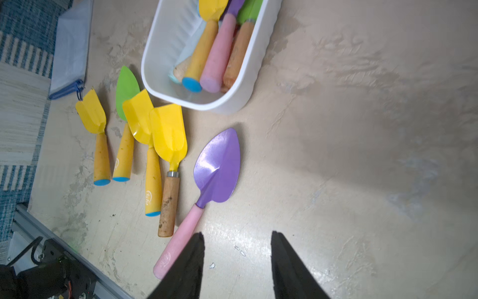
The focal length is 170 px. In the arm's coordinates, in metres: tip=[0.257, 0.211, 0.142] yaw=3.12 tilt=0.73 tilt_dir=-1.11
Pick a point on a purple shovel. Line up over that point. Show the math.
Purple shovel: pixel (218, 168)
Where the gripper would land: (275, 208)
Gap right in the picture: about -0.080 m
Gap up in the picture: about 0.048 m
Picture right, in the arm's axes = (cos(yaw), sin(yaw)) = (cos(3.12), sin(3.12)) = (-1.000, 0.022)
Picture up, in the arm's axes = (-sin(yaw), cos(yaw)) = (-0.022, -1.000)
Move = gap right * picture right + gap up * picture up = -0.080 * (-1.000, 0.022) + 0.048 * (-0.022, -1.000) = (0.079, -0.050) m
Target = tip + move = (0.257, 0.211) + (0.079, -0.050) = (0.336, 0.161) m
Length of the move = sqrt(0.079^2 + (-0.050)^2) = 0.093 m
Already lined up (within 0.02 m)? 0.093 >= 0.02, so no
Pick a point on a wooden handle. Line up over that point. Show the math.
Wooden handle: pixel (169, 204)
Where the gripper would land: (275, 208)
Gap right in the picture: about -0.154 m
Gap up in the picture: about -0.002 m
Picture right, in the arm's axes = (cos(yaw), sin(yaw)) = (cos(3.12), sin(3.12)) = (-1.000, 0.022)
Picture up, in the arm's axes = (-sin(yaw), cos(yaw)) = (-0.022, -1.000)
Move = gap right * picture right + gap up * picture up = -0.154 * (-1.000, 0.022) + (-0.002) * (-0.022, -1.000) = (0.154, -0.001) m
Target = tip + move = (0.257, 0.211) + (0.154, -0.001) = (0.411, 0.210) m
Length of the move = sqrt(0.154^2 + (-0.001)^2) = 0.154 m
Already lined up (within 0.02 m)? 0.154 >= 0.02, so no
